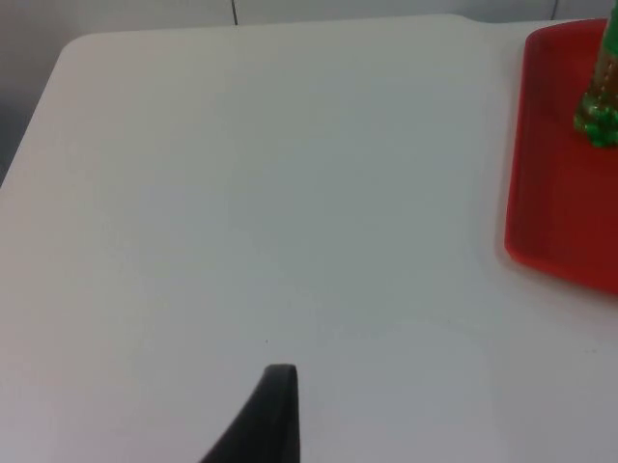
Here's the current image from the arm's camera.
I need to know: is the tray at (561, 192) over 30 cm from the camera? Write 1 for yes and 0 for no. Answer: 1
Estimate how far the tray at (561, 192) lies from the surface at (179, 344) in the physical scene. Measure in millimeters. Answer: 356 mm
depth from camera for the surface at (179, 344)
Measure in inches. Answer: 17.8 in
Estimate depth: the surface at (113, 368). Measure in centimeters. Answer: 44.3 cm
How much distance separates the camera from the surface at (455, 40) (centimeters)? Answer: 69.7 cm
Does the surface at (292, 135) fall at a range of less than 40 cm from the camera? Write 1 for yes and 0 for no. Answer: 0
